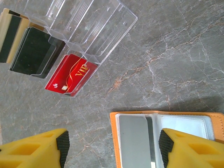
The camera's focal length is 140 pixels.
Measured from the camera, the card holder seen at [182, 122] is 6.6 inches away.
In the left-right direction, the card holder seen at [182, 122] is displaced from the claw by 3.3 inches to the right.
